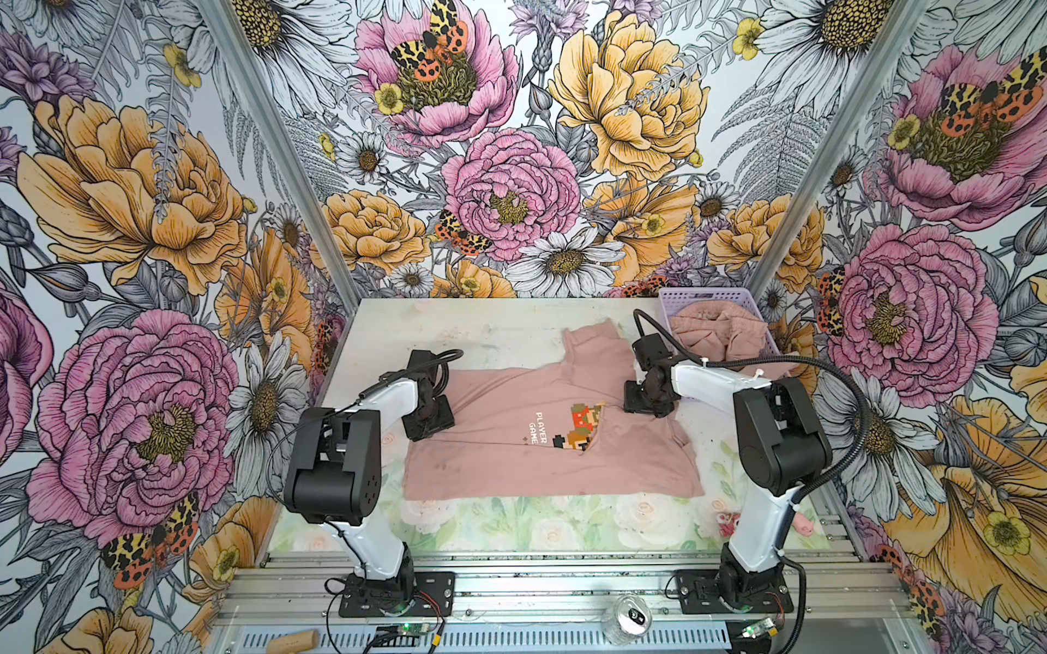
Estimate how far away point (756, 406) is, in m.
0.53
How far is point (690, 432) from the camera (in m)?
0.96
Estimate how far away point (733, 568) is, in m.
0.67
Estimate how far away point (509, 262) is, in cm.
117.6
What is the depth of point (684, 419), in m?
0.99
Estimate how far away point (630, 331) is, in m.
1.18
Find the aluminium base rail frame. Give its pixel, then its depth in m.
(835, 591), 0.774 m
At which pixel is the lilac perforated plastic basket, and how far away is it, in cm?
(671, 298), 118.0 cm
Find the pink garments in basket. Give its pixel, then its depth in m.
(714, 329), 1.074 m
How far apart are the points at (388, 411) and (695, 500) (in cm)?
64.9
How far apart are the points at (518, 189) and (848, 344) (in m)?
0.81
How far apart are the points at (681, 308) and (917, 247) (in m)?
0.53
